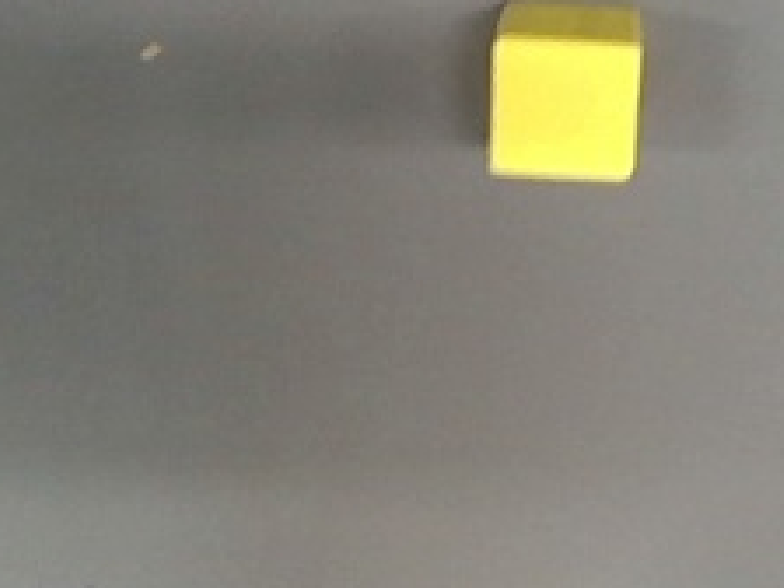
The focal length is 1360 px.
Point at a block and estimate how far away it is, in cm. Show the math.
Position in the image: (565, 89)
Edges: (567, 1), (567, 180)
Span in the image = 180 - 1 = 179 px
Real span: about 6.4 cm
Depth = focal length * real span / span in the image = 1360 * 6.4 / 179 = 48.6 cm
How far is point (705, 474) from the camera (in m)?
0.56
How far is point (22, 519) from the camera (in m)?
0.58
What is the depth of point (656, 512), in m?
0.57
